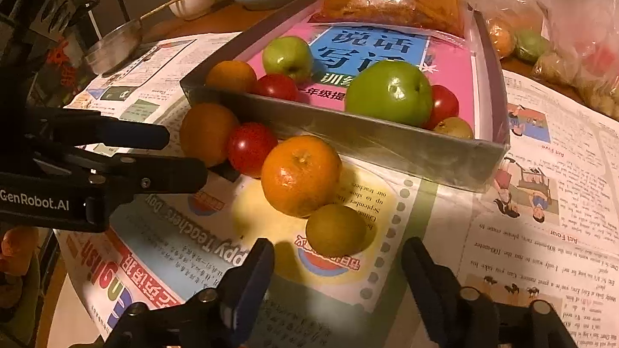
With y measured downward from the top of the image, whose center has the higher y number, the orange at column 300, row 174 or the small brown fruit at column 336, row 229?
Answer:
The small brown fruit.
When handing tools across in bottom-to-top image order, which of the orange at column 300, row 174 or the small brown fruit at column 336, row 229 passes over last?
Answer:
The orange.
